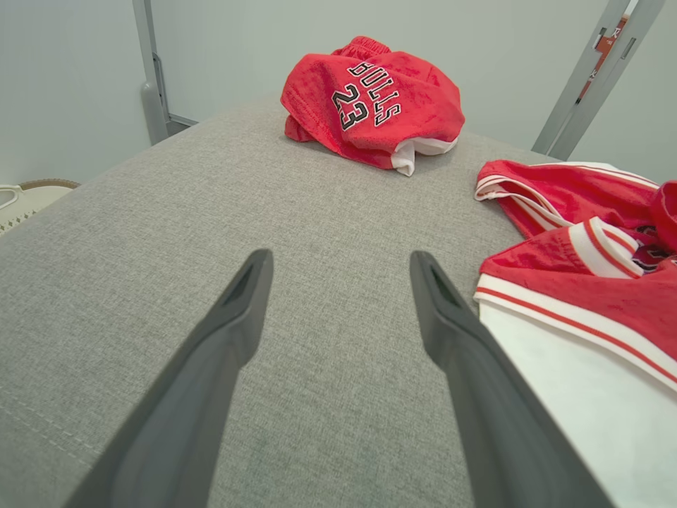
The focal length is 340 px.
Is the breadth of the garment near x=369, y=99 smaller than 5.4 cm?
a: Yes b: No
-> b
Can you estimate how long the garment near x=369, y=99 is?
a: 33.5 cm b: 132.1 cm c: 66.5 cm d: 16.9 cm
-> d
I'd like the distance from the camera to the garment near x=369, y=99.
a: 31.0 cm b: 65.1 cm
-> a
